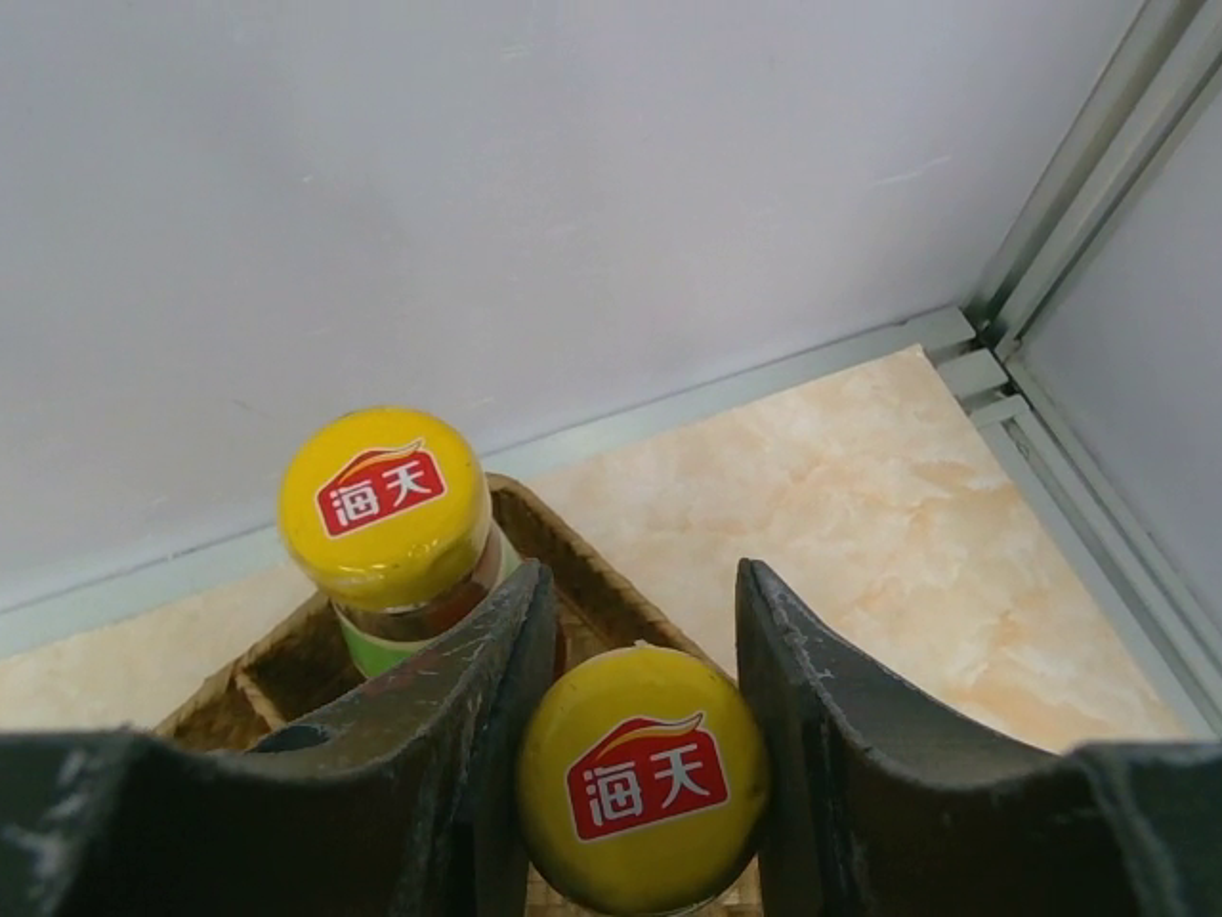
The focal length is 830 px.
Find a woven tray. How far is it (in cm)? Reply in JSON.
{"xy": [296, 673], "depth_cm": 26.8}
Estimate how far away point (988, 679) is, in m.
0.32
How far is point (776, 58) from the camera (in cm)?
25.6
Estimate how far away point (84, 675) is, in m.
0.30
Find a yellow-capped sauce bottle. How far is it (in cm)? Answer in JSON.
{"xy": [392, 535], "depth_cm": 12.8}
